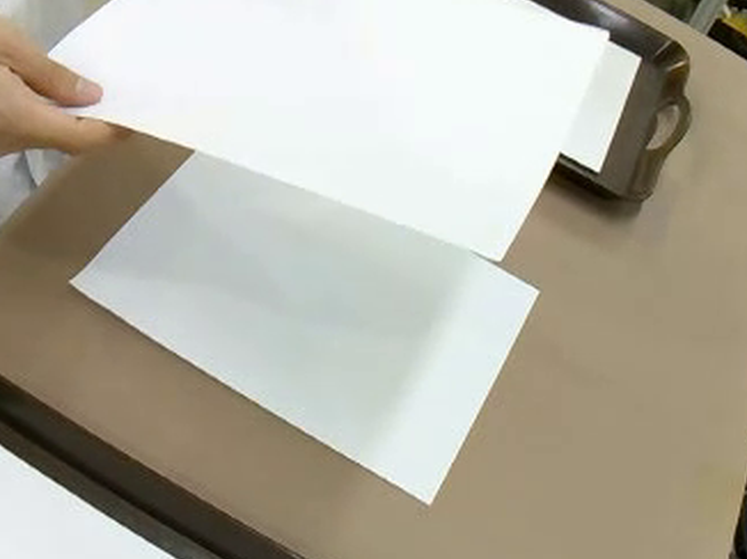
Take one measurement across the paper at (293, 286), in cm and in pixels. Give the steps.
True span ≈ 29.3 cm
Endpoints: (149, 202), (485, 398)
Apparent span = √((485 − 149)² + (398 − 202)²) = 389 px
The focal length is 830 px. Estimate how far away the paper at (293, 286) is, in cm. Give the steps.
Distance = focal length × true span / apparent span = 830 × 29.3 / 389 = 62.5 cm
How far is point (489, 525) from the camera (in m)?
0.552
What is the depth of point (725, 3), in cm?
199.4
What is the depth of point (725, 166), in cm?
80.2
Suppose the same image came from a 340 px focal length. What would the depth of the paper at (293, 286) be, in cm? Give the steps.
Distance = focal length × true span / apparent span = 340 × 29.3 / 389 = 25.6 cm
